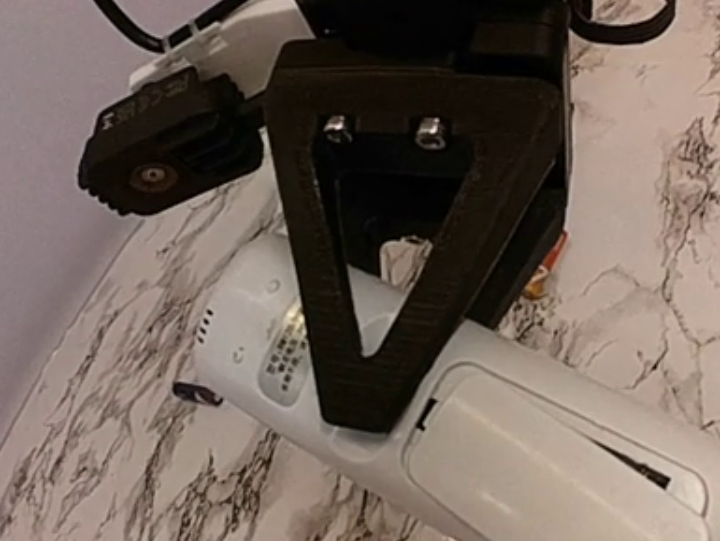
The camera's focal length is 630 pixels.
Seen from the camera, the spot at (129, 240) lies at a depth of 60.3 centimeters.
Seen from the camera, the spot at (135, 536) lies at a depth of 36.2 centimeters.
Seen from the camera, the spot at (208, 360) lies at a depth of 15.6 centimeters.
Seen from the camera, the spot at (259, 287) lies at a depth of 15.2 centimeters.
